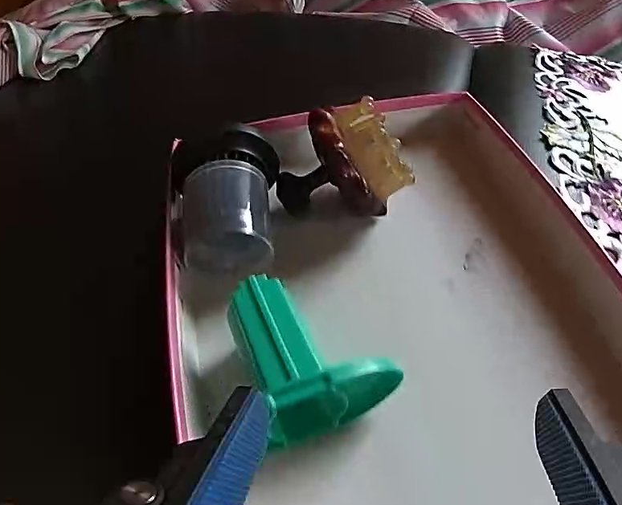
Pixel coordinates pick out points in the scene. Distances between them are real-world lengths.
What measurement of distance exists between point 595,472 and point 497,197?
0.213m

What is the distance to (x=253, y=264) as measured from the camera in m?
0.233

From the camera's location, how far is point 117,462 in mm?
188

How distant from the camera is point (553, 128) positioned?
0.321 metres

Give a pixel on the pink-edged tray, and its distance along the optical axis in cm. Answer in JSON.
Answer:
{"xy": [484, 344], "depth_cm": 20.5}

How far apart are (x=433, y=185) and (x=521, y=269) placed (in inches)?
2.97

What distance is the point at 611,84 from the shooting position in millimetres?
376

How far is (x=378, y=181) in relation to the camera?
23.8 cm

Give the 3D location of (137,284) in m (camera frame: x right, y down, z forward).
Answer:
(-0.094, 0.017, 0.256)

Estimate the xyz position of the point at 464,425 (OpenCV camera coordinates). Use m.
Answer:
(0.060, 0.069, 0.181)

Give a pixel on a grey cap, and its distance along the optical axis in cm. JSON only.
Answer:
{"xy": [228, 208], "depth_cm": 22.3}

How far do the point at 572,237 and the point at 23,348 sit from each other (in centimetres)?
29.0

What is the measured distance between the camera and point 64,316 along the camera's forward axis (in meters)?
0.245

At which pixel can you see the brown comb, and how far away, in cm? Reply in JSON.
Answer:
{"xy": [361, 172], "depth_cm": 23.4}

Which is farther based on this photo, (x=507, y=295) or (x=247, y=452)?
(x=507, y=295)

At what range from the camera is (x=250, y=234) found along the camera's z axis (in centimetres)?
21.9

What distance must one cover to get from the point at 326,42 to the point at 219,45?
10.8 centimetres

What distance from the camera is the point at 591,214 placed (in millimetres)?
261

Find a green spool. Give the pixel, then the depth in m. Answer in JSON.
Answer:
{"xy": [308, 368], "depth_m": 0.167}

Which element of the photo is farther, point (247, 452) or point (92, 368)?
point (92, 368)

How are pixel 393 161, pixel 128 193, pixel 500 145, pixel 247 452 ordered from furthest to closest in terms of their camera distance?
pixel 128 193, pixel 500 145, pixel 393 161, pixel 247 452
